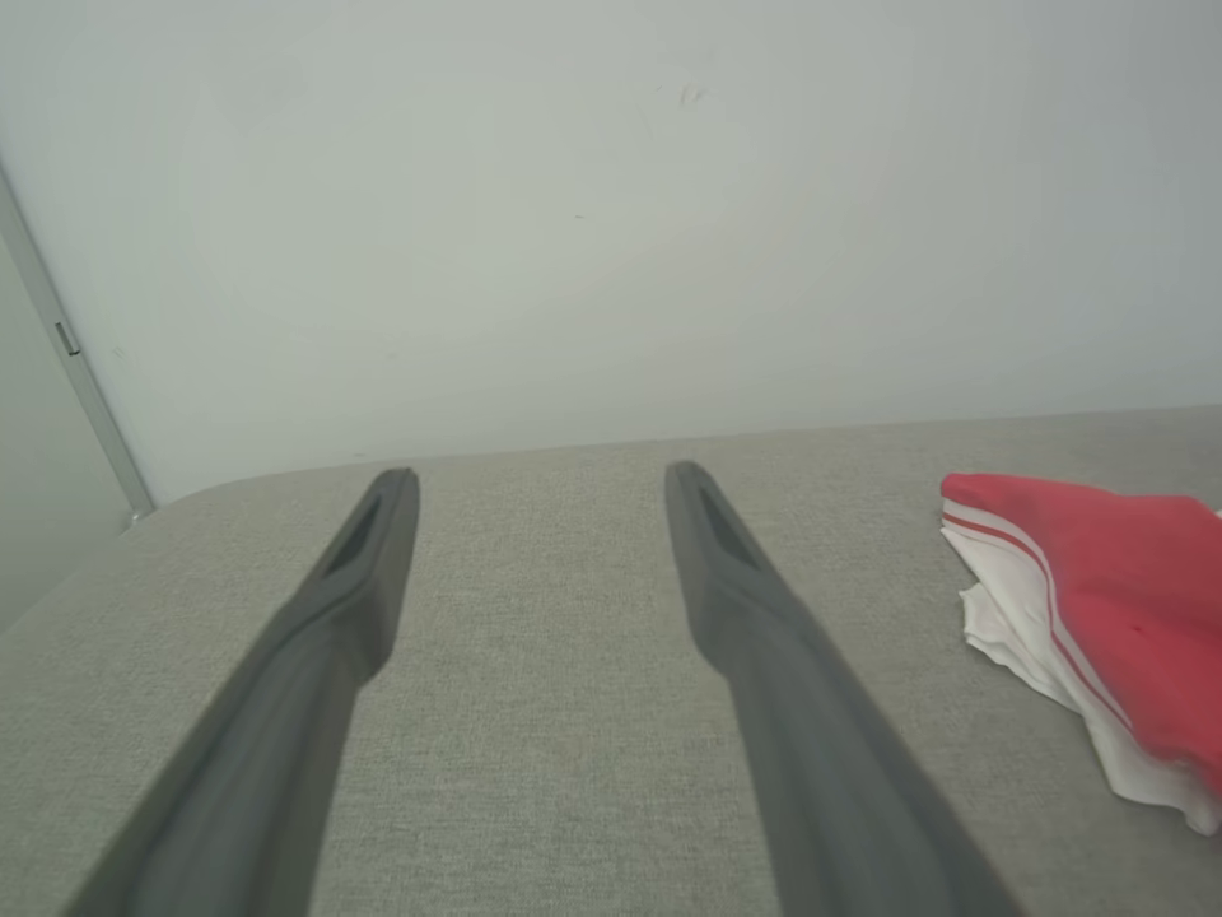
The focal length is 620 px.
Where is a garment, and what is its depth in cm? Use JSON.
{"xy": [1194, 625], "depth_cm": 19.7}
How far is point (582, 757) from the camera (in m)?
0.238
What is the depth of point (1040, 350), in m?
0.617
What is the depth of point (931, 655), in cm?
26.1
